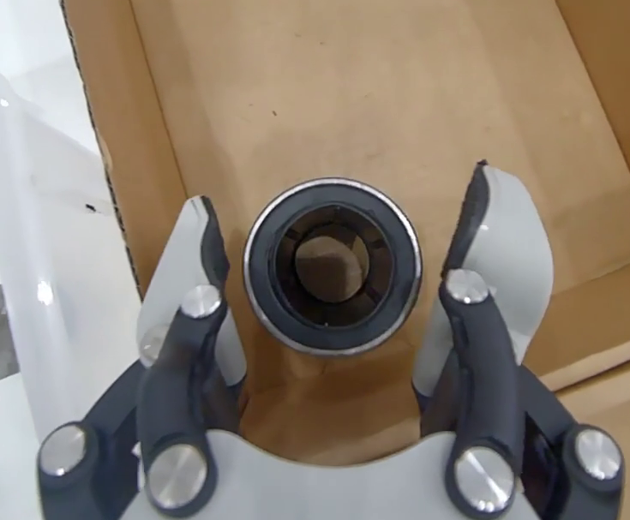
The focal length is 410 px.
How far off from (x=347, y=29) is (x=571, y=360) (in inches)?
6.50

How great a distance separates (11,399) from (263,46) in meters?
0.199

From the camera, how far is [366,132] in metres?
0.182

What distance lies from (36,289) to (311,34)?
0.154m

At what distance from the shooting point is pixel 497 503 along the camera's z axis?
0.187 feet

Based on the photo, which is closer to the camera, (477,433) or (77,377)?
(477,433)

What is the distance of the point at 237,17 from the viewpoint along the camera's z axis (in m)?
0.185

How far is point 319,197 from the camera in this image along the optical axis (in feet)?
0.378

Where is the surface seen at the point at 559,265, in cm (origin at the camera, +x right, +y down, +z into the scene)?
(11.0, 0.4, 17.8)

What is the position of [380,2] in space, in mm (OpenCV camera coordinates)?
(30, -124, 180)

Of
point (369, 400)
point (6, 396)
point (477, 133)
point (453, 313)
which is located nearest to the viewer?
point (453, 313)

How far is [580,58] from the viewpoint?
173 millimetres

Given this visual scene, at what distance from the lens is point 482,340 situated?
0.079 metres

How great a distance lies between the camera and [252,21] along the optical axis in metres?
0.184

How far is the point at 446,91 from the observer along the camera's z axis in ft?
0.587

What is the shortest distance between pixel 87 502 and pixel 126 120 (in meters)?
0.123

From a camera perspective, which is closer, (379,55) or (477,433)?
(477,433)
